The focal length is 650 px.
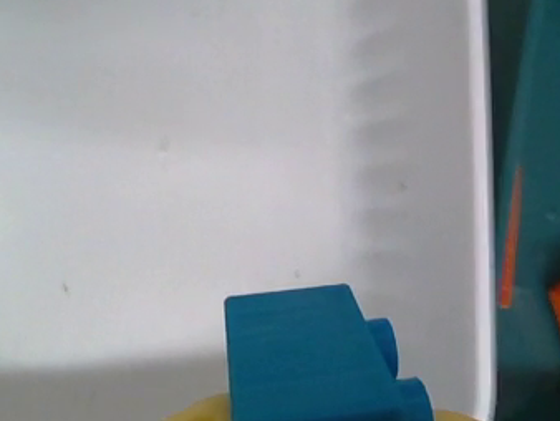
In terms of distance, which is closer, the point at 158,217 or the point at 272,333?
the point at 272,333

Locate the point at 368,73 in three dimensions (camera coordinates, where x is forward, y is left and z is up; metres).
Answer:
(0.228, -0.031, 0.048)

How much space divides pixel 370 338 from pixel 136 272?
0.15 m

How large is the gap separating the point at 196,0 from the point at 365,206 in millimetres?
91

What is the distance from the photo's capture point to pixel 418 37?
0.20m

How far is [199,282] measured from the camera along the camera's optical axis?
227 mm

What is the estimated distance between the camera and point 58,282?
210 millimetres

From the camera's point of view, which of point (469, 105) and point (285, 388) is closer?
point (285, 388)

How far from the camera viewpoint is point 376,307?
0.776 feet

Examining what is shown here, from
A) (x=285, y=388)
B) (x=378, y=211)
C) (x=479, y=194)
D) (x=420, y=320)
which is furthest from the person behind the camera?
(x=378, y=211)

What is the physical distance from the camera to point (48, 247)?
0.21 metres

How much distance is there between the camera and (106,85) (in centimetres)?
21.2

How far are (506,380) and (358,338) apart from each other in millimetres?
221

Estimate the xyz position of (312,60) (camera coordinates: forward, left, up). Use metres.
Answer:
(0.234, -0.012, 0.054)

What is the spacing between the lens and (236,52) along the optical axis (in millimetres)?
226

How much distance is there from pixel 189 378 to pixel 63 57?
113 millimetres

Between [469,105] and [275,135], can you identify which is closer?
[469,105]

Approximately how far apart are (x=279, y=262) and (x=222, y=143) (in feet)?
0.15

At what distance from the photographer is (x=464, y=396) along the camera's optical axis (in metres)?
0.19

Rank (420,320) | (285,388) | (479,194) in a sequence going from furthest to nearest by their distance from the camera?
(420,320) > (479,194) > (285,388)

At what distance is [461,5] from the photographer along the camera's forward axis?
18.6cm

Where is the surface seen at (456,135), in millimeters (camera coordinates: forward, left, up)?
(190, -52, 22)

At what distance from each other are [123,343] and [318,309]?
144mm
